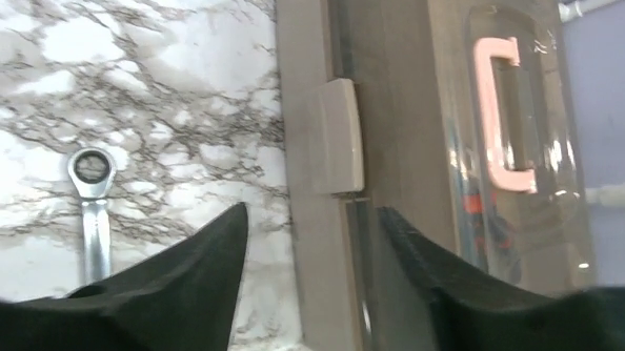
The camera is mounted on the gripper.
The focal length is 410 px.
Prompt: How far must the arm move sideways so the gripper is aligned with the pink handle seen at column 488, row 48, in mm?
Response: Right by 121 mm

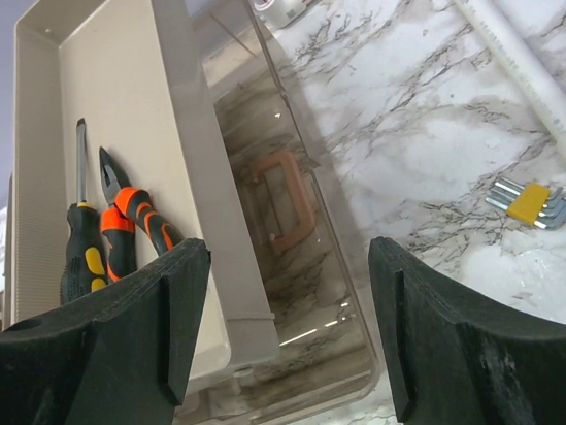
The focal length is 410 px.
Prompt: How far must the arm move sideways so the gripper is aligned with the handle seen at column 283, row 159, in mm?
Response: Left by 18 mm

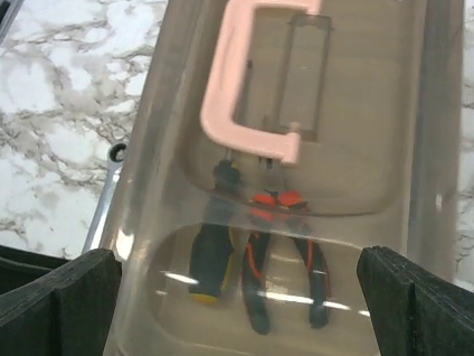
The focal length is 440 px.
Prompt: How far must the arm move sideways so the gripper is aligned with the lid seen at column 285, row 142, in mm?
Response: Right by 22 mm

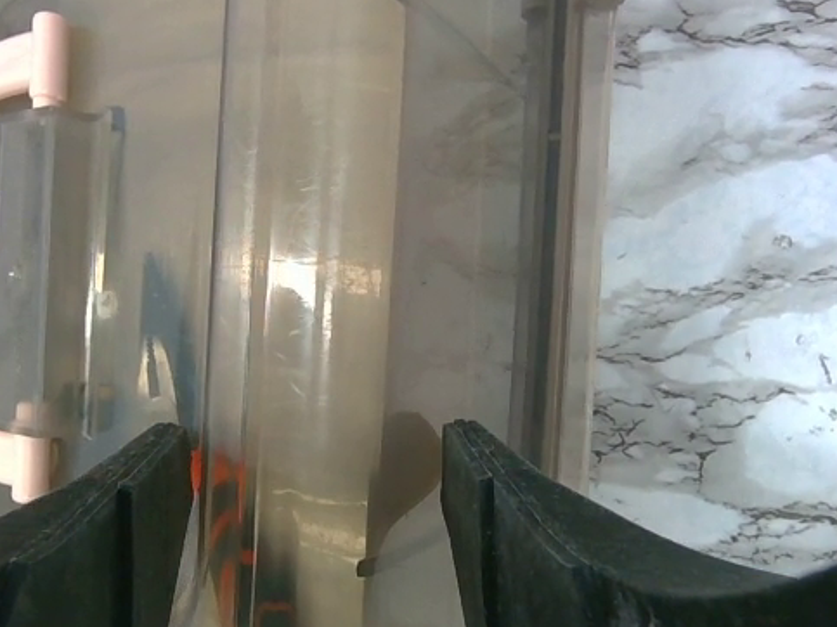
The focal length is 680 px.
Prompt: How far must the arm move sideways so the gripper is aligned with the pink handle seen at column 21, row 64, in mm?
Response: Left by 77 mm

